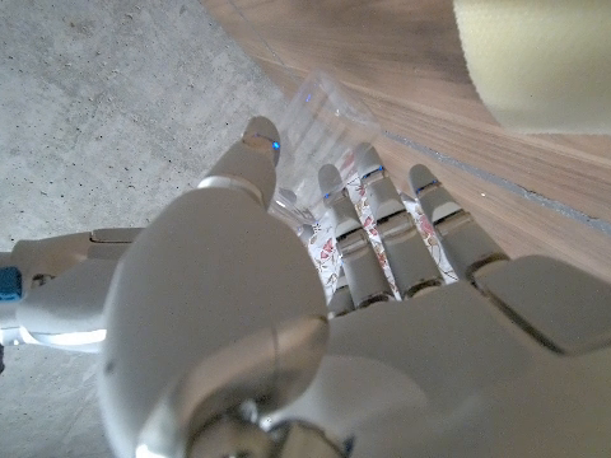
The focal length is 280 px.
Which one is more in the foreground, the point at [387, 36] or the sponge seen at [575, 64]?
Closer: the sponge seen at [575, 64]
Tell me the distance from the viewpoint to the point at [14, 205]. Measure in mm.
The depth is 633 mm.
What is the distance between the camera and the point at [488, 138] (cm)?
Looks like 22.2 cm.
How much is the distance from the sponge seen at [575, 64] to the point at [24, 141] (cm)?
Just about 82.9 cm.
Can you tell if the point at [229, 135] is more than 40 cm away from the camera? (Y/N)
Y
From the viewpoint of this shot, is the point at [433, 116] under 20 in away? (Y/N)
Y
